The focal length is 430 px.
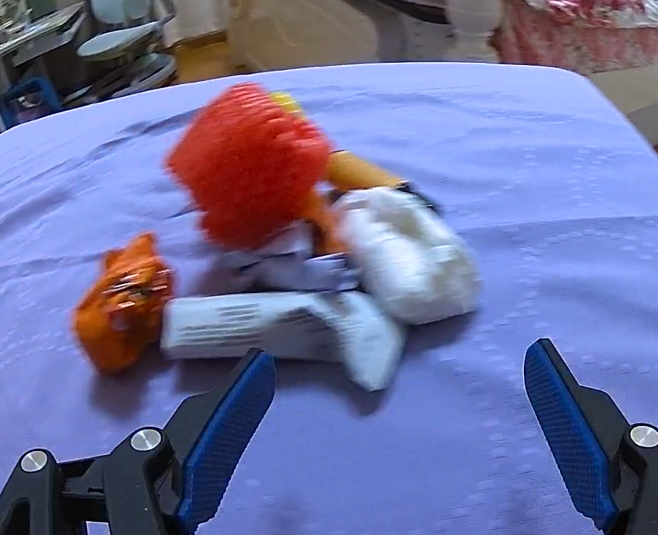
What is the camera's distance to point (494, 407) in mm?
147

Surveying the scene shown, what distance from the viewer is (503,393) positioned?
0.15 m

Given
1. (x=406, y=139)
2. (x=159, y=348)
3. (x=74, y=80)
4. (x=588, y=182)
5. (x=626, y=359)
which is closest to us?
(x=626, y=359)

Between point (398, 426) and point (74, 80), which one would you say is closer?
point (398, 426)

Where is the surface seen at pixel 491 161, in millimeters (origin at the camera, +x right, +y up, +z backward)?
(103, 67, -254)

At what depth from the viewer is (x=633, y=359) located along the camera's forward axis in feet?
0.48

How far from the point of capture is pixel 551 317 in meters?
0.17

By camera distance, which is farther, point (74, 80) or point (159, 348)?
point (74, 80)

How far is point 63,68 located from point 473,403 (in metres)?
2.88

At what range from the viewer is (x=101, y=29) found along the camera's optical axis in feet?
6.67

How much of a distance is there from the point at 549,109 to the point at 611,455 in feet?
1.02

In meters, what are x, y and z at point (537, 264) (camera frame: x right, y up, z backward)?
(0.101, 0.001, -0.192)

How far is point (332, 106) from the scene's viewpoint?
334 mm

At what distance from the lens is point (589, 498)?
6.1cm

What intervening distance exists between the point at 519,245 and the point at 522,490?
123 mm

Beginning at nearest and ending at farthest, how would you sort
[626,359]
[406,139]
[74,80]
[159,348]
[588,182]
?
[626,359] → [159,348] → [588,182] → [406,139] → [74,80]

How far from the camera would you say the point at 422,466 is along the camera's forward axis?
0.14 metres

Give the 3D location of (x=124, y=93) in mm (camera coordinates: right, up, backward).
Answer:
(-1110, 882, -1952)

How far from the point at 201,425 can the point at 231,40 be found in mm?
2406

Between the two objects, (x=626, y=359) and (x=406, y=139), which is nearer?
(x=626, y=359)

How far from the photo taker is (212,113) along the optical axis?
174 mm

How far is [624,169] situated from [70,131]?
1.691ft

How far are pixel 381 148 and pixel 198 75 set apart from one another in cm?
222.2
